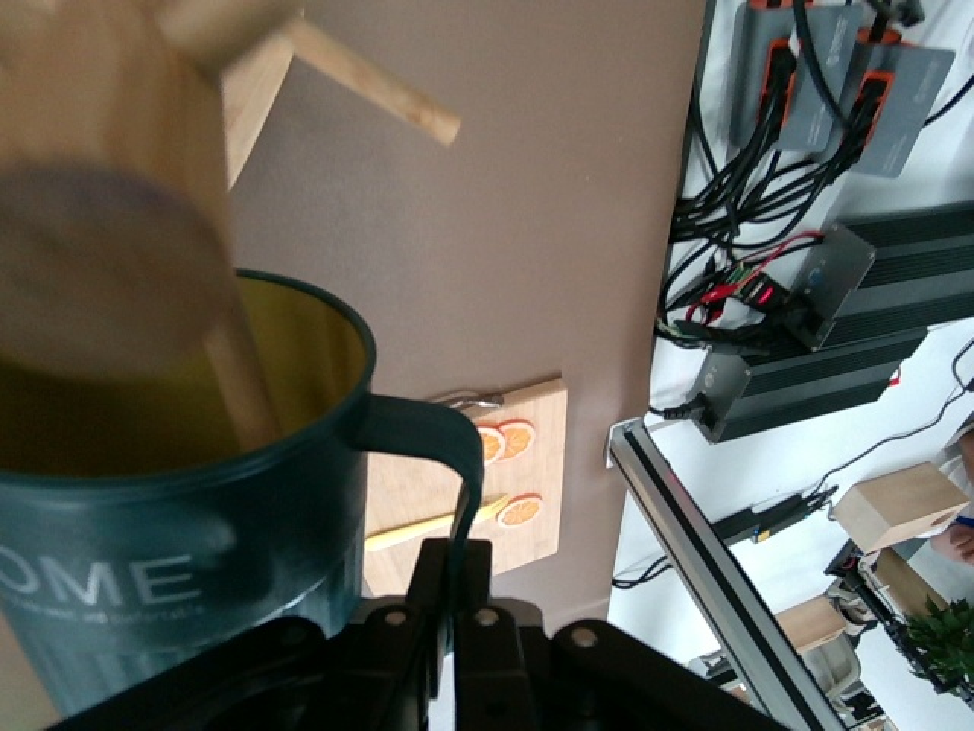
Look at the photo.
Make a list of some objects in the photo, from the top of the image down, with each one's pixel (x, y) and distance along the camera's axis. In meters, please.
- gray electronic box: [916, 73]; 0.398 m
- gray electronic box: [807, 127]; 0.396 m
- orange slice: [519, 434]; 0.564 m
- orange slice: [493, 440]; 0.551 m
- wooden cutting board: [402, 491]; 0.568 m
- orange slice: [522, 509]; 0.667 m
- cardboard box: [886, 510]; 1.042 m
- black power supply: [751, 524]; 0.979 m
- yellow knife: [384, 539]; 0.606 m
- cardboard box: [811, 623]; 1.608 m

